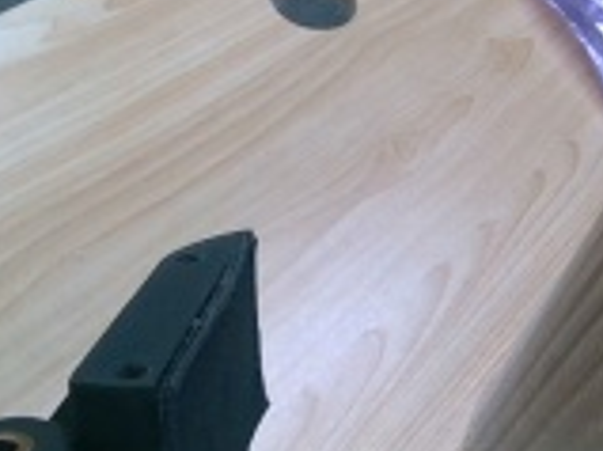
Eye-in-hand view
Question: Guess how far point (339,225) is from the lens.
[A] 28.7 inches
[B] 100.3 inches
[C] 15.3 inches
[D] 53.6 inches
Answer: C

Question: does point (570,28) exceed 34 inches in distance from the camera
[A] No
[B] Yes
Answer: A

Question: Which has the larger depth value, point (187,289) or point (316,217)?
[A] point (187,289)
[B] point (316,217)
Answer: B

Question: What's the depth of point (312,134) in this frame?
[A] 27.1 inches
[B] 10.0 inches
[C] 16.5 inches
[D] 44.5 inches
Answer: C

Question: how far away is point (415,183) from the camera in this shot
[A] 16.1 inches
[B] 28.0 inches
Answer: A

